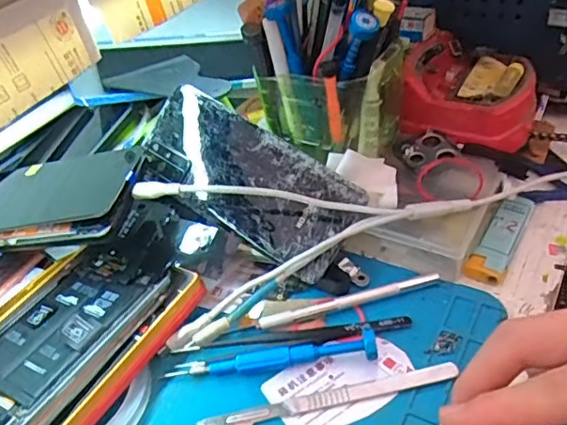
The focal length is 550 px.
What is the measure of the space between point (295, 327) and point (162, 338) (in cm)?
7.8

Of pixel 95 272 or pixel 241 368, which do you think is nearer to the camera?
pixel 241 368

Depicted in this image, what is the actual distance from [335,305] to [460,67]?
0.223 m

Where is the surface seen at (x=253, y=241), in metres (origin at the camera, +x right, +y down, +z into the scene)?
(-0.019, 0.018, 0.352)

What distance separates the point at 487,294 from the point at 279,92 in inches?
7.14

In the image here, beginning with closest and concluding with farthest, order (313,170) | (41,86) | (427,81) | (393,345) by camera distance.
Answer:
(41,86) → (393,345) → (313,170) → (427,81)

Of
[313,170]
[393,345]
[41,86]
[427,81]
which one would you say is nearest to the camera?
[41,86]

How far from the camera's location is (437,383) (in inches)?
11.22

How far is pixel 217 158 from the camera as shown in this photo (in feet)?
1.190

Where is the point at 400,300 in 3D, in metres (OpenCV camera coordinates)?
(0.071, 0.053, 0.330)

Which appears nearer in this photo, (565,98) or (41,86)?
(41,86)

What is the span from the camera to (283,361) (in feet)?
0.979

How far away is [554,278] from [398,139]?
0.141 meters

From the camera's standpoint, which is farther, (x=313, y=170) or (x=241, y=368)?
(x=313, y=170)

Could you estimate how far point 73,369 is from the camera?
29.8 centimetres

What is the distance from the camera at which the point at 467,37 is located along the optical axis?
1.501 feet

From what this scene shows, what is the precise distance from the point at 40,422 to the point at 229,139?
0.198 metres

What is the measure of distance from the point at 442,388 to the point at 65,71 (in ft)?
0.839

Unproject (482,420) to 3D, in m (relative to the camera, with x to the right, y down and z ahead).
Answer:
(0.078, 0.082, 0.215)

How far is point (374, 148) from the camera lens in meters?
0.369

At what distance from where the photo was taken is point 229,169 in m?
0.360

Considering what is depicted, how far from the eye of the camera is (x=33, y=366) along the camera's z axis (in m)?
0.301

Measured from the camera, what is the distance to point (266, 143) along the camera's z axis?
36.1cm
